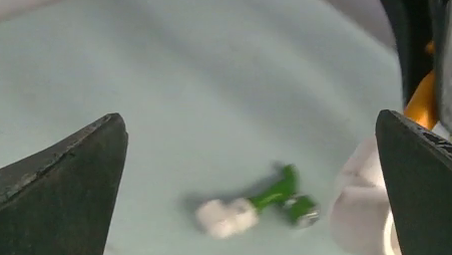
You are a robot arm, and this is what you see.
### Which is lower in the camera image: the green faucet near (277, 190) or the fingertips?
The green faucet near (277, 190)

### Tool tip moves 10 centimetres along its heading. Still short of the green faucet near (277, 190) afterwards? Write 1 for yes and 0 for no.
1

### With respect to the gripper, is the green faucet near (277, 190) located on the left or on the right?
Right

